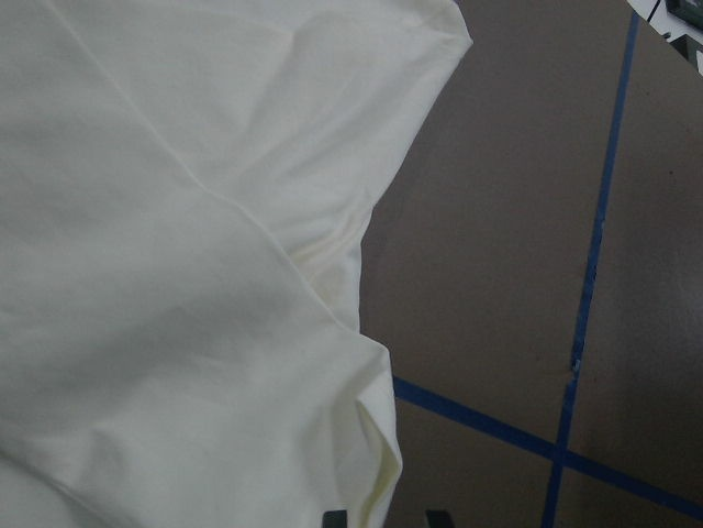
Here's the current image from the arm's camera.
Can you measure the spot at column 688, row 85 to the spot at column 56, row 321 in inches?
21.7

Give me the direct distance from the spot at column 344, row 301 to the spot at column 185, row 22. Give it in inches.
6.1

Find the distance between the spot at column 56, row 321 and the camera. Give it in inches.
7.5

